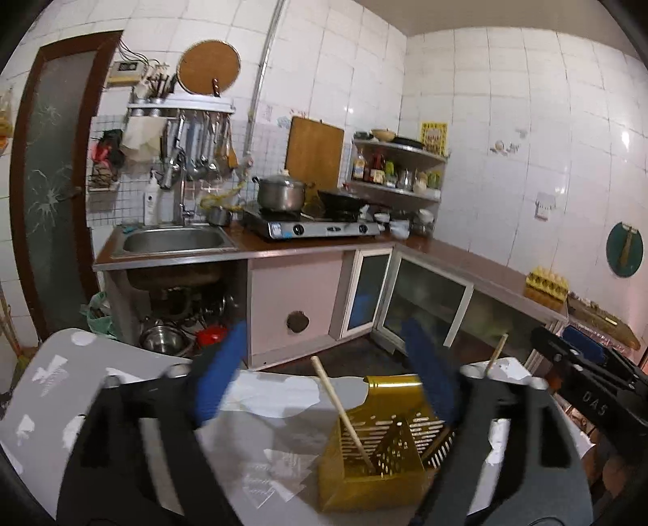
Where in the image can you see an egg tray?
(547, 283)

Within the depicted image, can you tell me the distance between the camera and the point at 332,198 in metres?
1.39

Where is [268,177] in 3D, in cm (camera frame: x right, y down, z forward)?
(-27.1, -39.6, 116.8)

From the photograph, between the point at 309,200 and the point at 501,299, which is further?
the point at 309,200

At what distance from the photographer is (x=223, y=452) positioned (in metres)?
0.22

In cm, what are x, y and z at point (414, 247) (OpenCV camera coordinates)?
(55.2, -6.4, 145.3)

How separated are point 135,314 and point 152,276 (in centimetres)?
58.7

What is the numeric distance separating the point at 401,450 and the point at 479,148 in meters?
1.93

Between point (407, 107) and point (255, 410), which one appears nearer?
point (255, 410)

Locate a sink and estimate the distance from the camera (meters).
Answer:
(174, 239), 0.943 meters

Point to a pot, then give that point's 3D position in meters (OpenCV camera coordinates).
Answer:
(282, 194), at (-0.199, -0.303, 1.152)

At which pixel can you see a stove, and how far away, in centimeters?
(312, 227), 117.1 centimeters

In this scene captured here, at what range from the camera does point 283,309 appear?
3.974 ft

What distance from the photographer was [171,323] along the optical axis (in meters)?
1.12

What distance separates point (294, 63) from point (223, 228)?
116.2cm

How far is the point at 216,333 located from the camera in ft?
3.72

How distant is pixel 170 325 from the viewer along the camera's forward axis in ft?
3.50

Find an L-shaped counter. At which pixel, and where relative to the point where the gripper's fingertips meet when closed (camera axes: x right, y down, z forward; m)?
[316,247], offset (-0.033, -0.082, 0.993)

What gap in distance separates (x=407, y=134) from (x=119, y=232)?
222.0 cm

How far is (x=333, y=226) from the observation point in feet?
4.09

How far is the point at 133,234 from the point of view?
0.90 metres

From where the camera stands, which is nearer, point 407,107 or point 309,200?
point 309,200
